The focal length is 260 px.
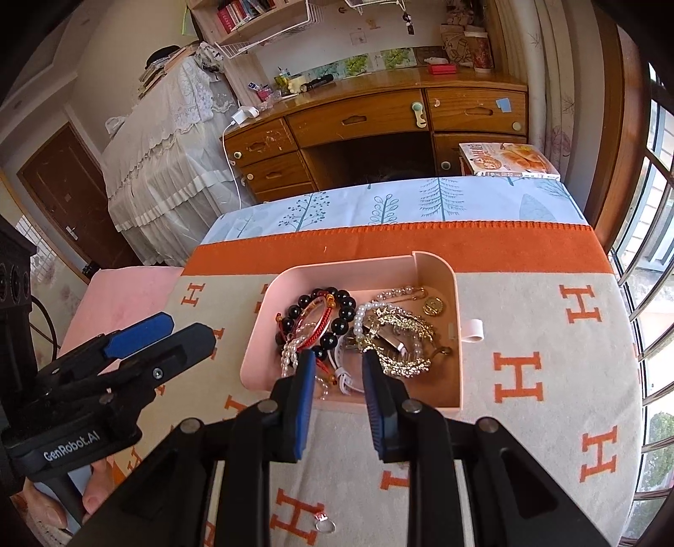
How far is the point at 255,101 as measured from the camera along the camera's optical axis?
1009 millimetres

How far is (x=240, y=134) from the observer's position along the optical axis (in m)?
0.859

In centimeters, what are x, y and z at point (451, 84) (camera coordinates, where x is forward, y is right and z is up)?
(52.2, 33.3, 60.5)

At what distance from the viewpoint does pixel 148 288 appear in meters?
0.734

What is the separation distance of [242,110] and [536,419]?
1289 mm

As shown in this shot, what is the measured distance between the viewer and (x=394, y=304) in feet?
0.813

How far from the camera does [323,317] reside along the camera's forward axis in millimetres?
222

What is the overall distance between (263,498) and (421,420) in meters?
0.051

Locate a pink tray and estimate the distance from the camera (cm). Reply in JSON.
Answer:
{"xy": [441, 286], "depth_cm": 22.7}

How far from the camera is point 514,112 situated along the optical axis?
507 mm

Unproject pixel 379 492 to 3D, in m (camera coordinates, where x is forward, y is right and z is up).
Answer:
(0.153, 0.032, -0.158)

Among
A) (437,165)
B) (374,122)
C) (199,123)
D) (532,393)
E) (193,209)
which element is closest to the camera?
(532,393)

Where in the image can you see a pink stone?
(324, 523)

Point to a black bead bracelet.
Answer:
[341,314]

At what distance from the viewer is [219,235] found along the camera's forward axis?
462mm

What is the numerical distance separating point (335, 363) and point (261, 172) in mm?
1055

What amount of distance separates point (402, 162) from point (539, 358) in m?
1.141

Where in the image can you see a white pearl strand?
[291, 351]

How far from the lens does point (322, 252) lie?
0.327m

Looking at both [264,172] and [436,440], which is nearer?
[436,440]

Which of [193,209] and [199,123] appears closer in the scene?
[199,123]
